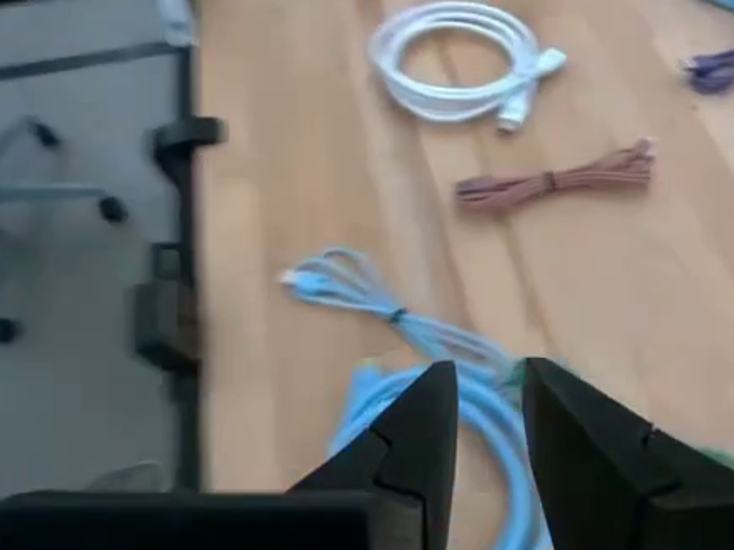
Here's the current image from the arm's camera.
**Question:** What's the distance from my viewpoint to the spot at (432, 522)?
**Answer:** 0.062m

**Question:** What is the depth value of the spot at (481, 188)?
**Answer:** 0.409m

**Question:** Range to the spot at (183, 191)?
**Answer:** 0.462m

